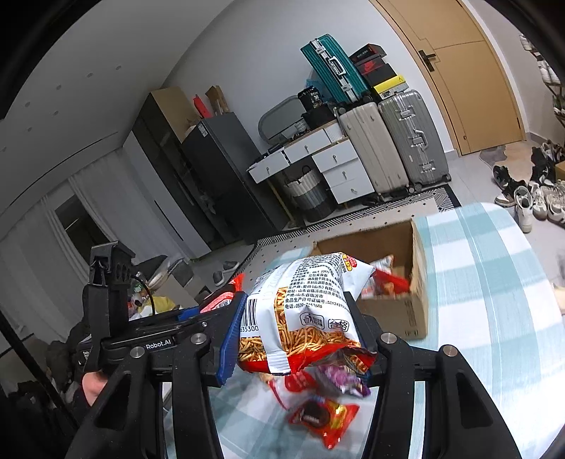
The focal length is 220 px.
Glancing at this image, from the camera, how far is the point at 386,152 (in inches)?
59.99

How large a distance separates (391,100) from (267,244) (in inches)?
79.69

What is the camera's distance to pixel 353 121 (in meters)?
1.486

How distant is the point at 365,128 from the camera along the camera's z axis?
1480 millimetres

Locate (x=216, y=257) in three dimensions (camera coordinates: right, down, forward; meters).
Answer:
(-1.235, 0.212, 3.359)

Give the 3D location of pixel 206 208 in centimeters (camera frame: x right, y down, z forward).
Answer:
(-134.0, -55.8, 314.0)

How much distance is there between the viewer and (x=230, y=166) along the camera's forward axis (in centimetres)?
235.6

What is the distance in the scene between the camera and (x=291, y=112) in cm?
212.8

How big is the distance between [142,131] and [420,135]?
399.4 centimetres

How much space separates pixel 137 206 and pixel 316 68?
386.6 cm

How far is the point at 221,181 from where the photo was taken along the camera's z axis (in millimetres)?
2588

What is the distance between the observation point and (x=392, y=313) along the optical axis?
0.900 feet

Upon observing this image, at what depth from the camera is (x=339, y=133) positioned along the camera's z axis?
1.656 metres

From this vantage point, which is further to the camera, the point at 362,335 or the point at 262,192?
the point at 262,192

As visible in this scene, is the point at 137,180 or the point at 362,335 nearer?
the point at 362,335

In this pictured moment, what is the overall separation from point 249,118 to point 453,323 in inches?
116.46

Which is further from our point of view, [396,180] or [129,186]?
[129,186]
